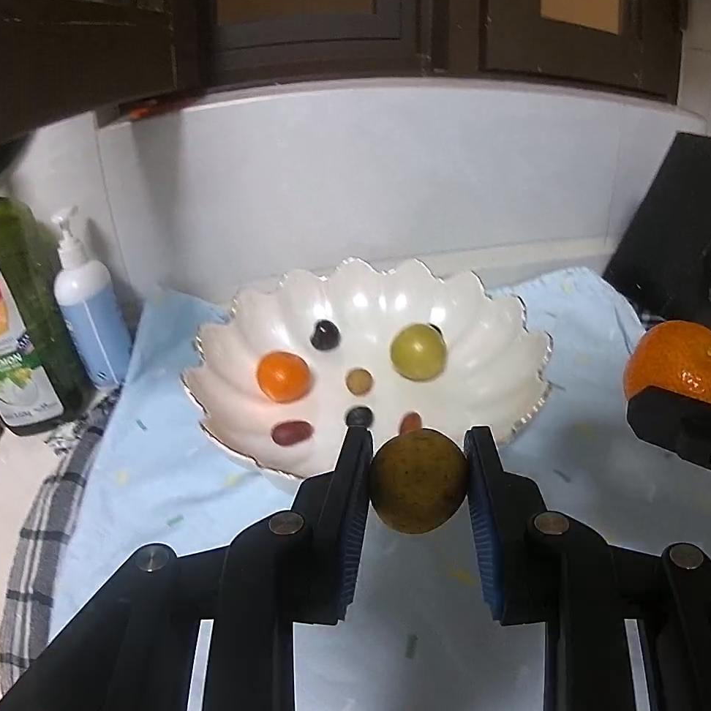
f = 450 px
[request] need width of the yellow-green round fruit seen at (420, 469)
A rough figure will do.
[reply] Roughly 26 millimetres
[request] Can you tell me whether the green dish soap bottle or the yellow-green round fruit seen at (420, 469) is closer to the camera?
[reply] The yellow-green round fruit
